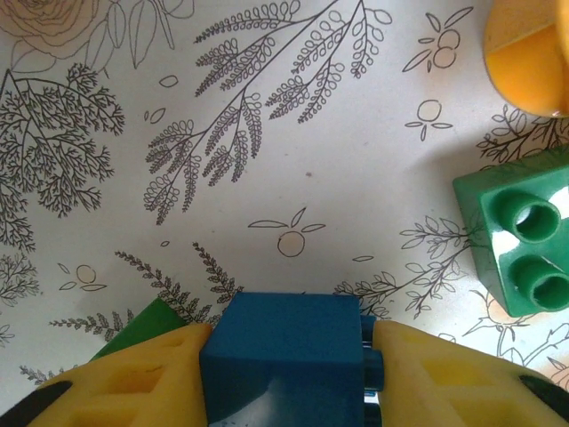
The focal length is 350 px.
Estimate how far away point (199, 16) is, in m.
0.092
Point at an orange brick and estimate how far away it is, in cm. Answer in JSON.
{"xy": [532, 53], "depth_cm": 6.9}
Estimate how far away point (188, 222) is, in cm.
10.8
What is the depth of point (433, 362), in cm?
7.0
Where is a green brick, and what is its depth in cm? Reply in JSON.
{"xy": [520, 248], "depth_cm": 7.5}
